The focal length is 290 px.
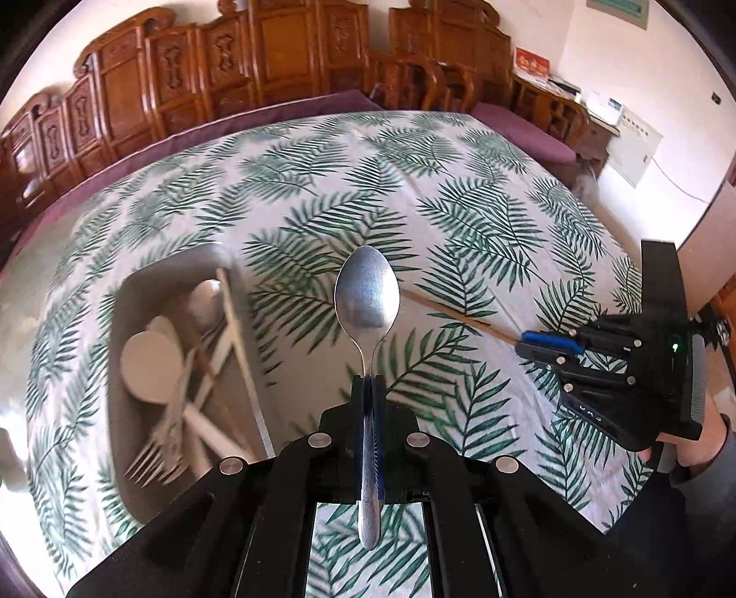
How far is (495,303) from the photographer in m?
0.256

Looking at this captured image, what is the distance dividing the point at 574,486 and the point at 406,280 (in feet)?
0.823

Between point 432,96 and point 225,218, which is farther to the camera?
point 432,96

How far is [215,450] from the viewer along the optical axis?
0.152 m

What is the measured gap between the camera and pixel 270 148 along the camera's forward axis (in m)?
0.422

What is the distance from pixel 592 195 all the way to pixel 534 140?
857mm

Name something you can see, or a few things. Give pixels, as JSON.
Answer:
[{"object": "grey tray", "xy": [136, 489]}]

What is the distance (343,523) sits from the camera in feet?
0.478

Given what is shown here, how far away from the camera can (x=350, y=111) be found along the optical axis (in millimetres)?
829

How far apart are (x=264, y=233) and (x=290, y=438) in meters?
0.215

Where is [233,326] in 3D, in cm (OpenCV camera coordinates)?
(-10.9, 2.1, 21.1)

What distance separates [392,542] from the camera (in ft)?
0.454

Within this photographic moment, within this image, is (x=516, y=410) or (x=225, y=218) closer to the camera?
(x=516, y=410)

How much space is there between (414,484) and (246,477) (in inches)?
1.82

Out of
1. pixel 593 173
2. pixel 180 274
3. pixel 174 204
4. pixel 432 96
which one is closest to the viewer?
pixel 180 274

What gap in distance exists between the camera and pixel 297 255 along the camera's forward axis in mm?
275

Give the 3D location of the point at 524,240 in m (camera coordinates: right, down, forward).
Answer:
(0.198, -0.076, 0.317)

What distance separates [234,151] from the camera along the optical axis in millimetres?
419
